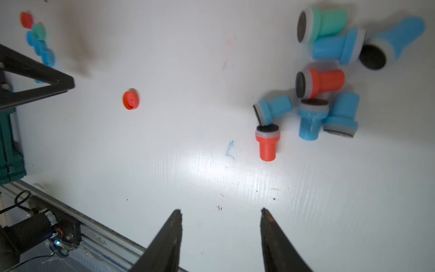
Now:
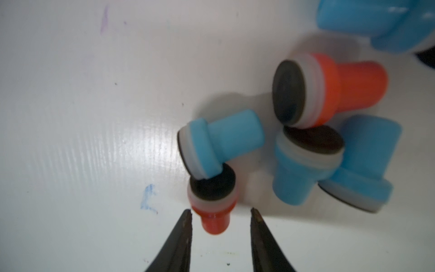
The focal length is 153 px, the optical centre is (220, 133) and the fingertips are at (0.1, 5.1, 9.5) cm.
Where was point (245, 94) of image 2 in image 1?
[282, 90]
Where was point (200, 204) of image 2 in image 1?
[261, 134]
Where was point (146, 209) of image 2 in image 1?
[228, 156]
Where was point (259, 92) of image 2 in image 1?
[289, 88]
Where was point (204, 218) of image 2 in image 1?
[262, 145]
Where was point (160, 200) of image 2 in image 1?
[237, 150]
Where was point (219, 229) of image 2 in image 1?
[269, 157]
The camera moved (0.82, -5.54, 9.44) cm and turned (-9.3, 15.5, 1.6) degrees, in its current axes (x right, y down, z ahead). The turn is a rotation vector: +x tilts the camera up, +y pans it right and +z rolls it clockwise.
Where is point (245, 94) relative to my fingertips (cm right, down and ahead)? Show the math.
Match in image 1: (282, 90)
Lens distortion: small, but non-square pixels can throw off triangulation
Depth by eye: about 7.8 cm
Right of the camera = (x - centre x) * depth / focal length = (245 - 220) * 7.8 / 153 = 1.3 cm
Down from the camera = (y - centre y) * depth / focal length = (94 - 133) * 7.8 / 153 = -2.0 cm
Offset = (right, down, depth) - fingertips = (1.3, -2.0, 7.8) - (0.1, 5.1, 9.5) = (1.2, -7.1, -1.7) cm
Would closing now pinch that exact spot? no
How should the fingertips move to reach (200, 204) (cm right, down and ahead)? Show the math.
Match in image 1: (261, 134)
Lens distortion: small
Without the rotation = (261, 134) rotated by (9.3, -15.5, -1.6) degrees = (218, 109)
Disparity in y = 109 - 204 = -95 px
Pixels from centre = 109 - 133 = -24 px
Depth = (focal length * move down - pixels from centre * move ahead) / disparity = (153 * (-5.54) - (-24) * 9.44) / (-95) = (-847.62 - (-226.56)) / (-95) = -621.06 / (-95) = 6.5 cm
Right of the camera: about -0.9 cm
Down from the camera: about 2.8 cm
Offset = (right, down, depth) - fingertips = (-0.9, 2.8, 6.5) - (0.1, 5.1, 9.5) = (-1.0, -2.3, -3.0) cm
Would closing now pinch that exact spot? no
